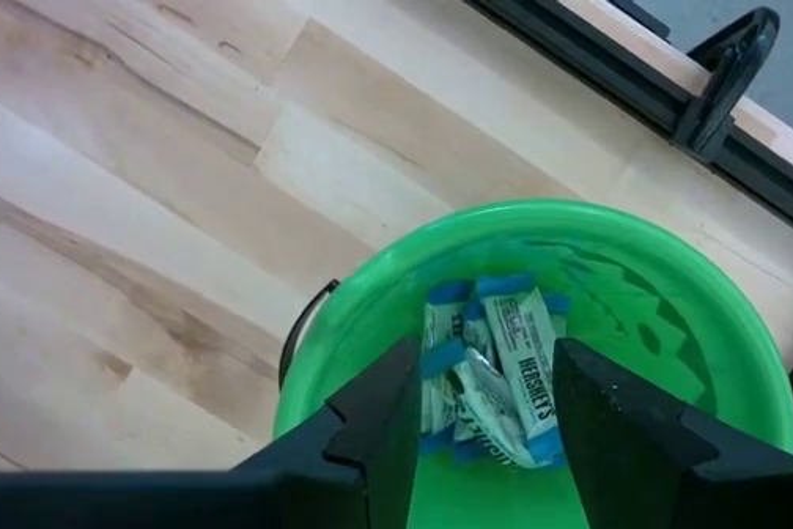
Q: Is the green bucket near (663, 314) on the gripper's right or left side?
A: right
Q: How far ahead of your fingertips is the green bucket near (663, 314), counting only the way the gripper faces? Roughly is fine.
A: 8 centimetres
